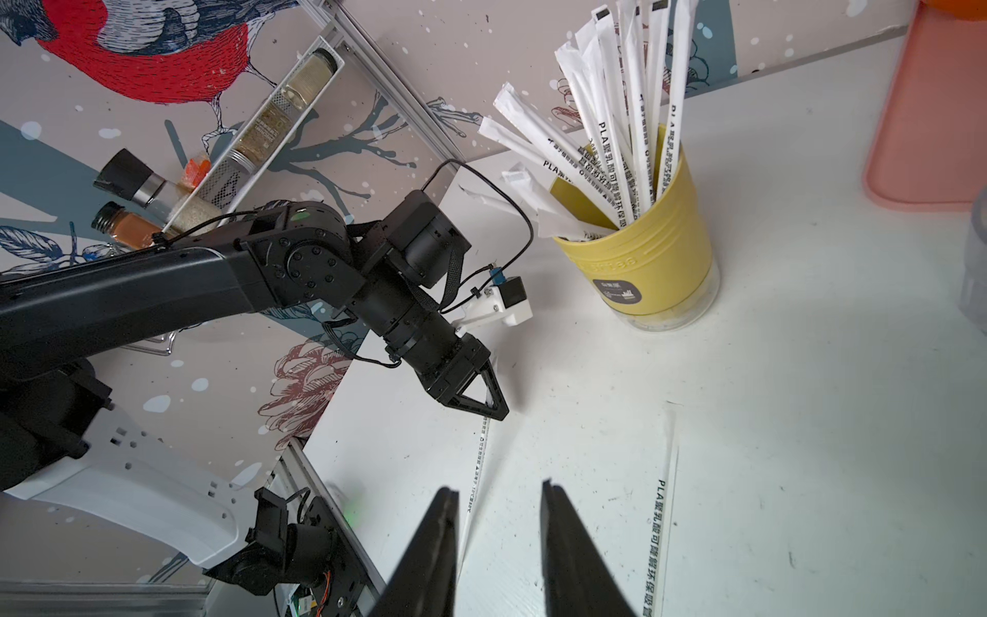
Input: Left/right offset of the yellow cup with respect to the end effector? Tell me briefly.
Output: It comes to 12.5 centimeters right.
Input: The yellow cup — how far ahead of the fingertips along the approach axis? Tell me briefly.
Output: 19.9 centimeters ahead.
